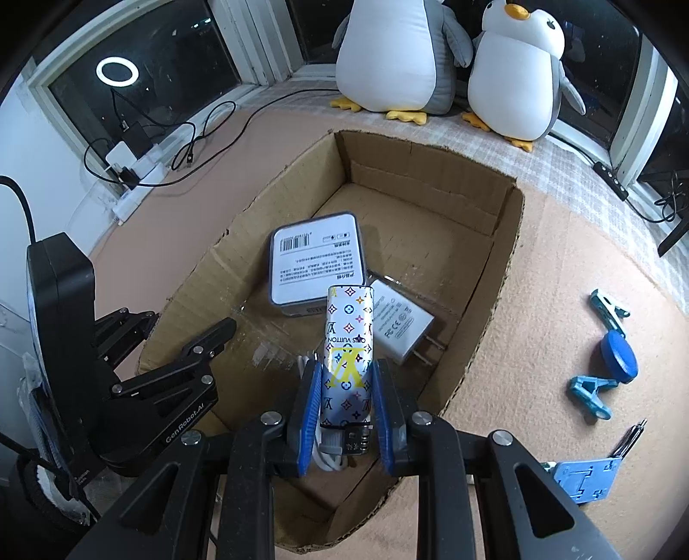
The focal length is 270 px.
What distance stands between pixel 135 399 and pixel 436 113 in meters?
0.437

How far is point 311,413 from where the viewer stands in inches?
3.34

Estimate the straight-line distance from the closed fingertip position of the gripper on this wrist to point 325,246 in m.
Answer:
0.094

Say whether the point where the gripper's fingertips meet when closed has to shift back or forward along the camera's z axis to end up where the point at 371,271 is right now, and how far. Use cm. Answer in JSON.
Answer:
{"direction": "forward", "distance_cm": 7.1}

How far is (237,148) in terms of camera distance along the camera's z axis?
331 millimetres

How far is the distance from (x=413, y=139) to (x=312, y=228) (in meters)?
0.194

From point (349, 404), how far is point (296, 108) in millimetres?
451

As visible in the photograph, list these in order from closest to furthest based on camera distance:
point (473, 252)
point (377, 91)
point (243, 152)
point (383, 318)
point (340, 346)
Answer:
point (340, 346) < point (383, 318) < point (473, 252) < point (377, 91) < point (243, 152)

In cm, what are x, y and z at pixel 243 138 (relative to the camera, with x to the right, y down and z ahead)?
(-16.3, -25.4, 34.3)

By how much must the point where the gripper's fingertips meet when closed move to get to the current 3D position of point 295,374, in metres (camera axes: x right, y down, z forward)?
(-0.036, 0.017, 0.050)

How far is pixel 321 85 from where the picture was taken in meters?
0.393

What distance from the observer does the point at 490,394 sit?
0.155 metres

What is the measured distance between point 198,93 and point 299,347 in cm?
59.2

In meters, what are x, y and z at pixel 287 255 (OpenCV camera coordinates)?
(-0.043, -0.032, 0.191)

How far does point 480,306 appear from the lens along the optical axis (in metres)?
0.141

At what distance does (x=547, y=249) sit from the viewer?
189 millimetres

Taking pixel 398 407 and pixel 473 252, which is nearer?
pixel 398 407

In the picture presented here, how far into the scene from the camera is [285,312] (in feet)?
0.624

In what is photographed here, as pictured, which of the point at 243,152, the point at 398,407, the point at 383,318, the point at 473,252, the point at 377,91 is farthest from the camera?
the point at 243,152

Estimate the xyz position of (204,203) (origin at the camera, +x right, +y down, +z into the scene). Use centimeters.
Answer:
(-18.0, -12.1, 28.8)

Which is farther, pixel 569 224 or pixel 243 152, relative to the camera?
pixel 243 152

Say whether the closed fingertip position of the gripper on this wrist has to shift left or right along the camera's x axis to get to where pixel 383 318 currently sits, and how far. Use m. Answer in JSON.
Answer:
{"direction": "right", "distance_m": 0.022}

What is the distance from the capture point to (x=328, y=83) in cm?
39.2

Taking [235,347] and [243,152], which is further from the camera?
[243,152]

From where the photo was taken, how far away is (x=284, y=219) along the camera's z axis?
209 mm

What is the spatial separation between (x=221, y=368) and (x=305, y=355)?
0.234 ft

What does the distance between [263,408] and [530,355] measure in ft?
0.653
